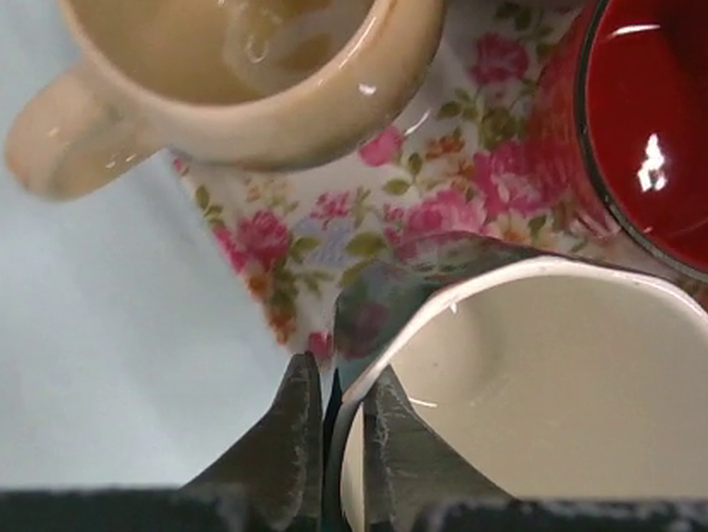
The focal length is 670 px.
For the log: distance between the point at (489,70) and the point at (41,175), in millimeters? 147
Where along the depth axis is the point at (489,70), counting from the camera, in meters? 0.233
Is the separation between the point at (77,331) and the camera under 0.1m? No
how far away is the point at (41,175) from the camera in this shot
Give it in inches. 7.1
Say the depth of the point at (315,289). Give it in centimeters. 24.5
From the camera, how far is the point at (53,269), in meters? 0.256
